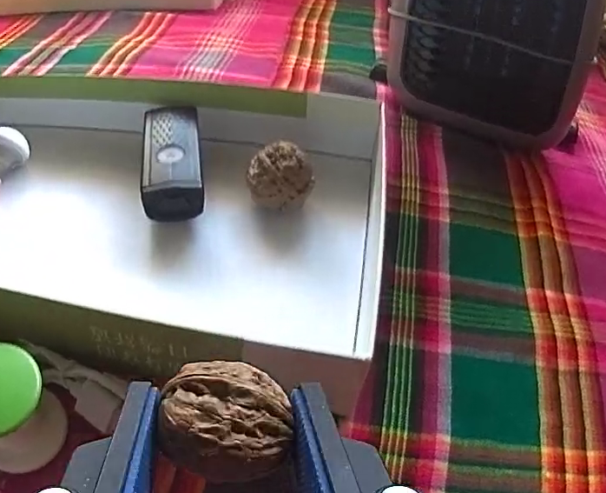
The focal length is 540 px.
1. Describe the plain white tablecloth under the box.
The tablecloth is not plain white; it has a multicoloured plaid pattern with pink, green, orange and yellow.
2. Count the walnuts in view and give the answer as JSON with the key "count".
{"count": 2}
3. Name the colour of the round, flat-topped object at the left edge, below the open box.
The round top is bright green.
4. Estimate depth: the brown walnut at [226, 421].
Approximately 4.0 inches.
